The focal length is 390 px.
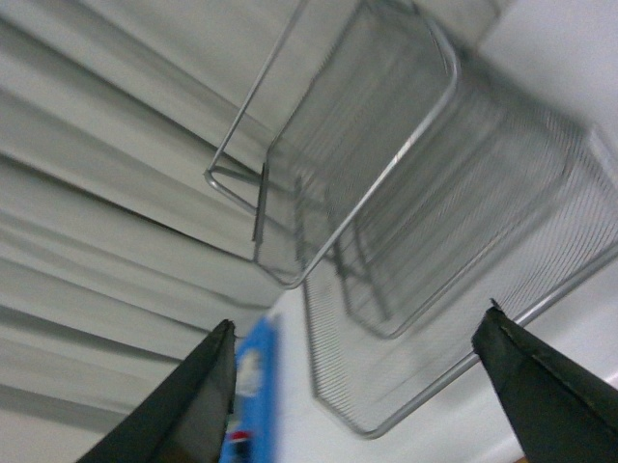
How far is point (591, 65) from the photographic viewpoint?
0.366 meters

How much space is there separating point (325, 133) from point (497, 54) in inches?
10.15

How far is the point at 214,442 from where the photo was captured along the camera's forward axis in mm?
89

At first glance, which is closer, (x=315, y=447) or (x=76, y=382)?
(x=315, y=447)

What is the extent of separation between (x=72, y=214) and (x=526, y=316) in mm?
669

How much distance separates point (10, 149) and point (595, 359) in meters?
0.728

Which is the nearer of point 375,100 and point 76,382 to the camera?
point 375,100

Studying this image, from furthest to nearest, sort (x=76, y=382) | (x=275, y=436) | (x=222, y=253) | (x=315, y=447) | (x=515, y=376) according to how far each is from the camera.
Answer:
1. (x=76, y=382)
2. (x=222, y=253)
3. (x=275, y=436)
4. (x=315, y=447)
5. (x=515, y=376)

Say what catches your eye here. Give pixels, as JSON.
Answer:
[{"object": "rack", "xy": [386, 183]}]

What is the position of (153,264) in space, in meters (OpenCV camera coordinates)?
(-0.288, 0.053, 0.707)

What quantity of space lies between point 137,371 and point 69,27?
703 mm

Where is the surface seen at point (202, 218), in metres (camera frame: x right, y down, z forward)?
(-0.186, -0.031, 0.667)

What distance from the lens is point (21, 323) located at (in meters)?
0.750

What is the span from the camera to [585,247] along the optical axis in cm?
20.1

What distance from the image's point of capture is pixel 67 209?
24.59 inches

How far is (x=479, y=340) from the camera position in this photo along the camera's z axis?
10.5cm

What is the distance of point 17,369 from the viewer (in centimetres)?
81.8

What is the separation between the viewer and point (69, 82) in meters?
0.515
